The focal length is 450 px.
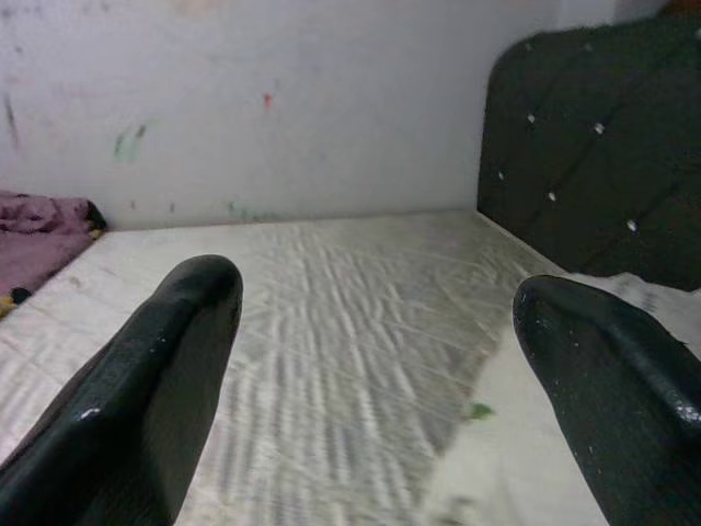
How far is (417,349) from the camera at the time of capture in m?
0.806

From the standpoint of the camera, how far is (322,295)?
993 millimetres

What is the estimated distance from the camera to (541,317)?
0.301 ft

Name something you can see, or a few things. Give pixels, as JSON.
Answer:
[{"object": "wall", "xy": [197, 121]}]

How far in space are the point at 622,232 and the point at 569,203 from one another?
17.7cm

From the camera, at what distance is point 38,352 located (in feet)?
2.644

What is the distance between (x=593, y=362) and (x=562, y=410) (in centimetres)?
1.6

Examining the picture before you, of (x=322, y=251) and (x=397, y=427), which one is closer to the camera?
(x=397, y=427)

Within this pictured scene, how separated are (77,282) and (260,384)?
0.633 meters

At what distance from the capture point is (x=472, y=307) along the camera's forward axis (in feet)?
3.086

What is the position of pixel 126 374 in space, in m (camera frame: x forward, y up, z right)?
(0.061, -0.016, -0.031)

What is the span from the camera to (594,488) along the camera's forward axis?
76 mm

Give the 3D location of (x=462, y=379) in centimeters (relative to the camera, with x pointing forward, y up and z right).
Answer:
(73.0, -19.5, 18.2)

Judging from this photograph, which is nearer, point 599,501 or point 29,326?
point 599,501

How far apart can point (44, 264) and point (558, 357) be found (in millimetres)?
1287

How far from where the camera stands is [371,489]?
1.771 feet

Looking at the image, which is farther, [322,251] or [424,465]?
[322,251]

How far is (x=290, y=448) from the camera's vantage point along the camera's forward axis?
1.965ft
